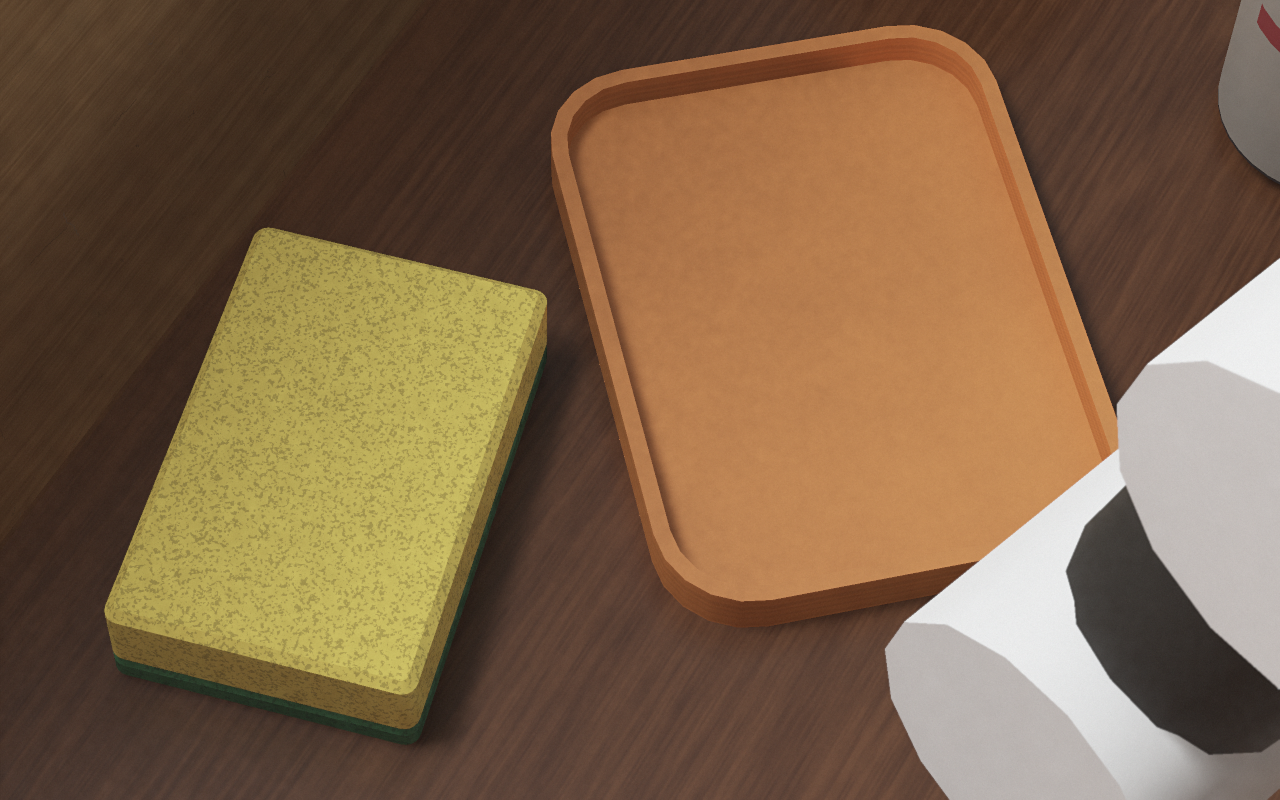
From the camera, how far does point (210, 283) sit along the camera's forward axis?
763 millimetres

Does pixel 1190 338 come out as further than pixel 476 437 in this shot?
No

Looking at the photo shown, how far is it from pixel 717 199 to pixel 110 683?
17.6cm

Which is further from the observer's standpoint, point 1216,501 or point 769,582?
point 769,582

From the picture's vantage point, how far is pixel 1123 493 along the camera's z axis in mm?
501

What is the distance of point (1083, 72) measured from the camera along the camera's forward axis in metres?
0.80

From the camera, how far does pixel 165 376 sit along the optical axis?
0.75 metres

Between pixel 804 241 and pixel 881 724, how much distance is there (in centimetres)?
12.0

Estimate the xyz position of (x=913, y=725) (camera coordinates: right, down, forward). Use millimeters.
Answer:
(43, 51, 543)

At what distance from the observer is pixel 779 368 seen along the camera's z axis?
751 millimetres

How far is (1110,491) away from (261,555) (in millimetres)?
228

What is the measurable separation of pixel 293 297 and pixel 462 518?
0.07m

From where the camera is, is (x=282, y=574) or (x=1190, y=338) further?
(x=282, y=574)

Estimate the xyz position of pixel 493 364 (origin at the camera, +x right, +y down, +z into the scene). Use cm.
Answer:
(-3.1, -0.7, 72.3)

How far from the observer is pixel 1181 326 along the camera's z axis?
763 millimetres

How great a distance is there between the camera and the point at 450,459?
711 mm

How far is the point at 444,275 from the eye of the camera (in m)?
0.73
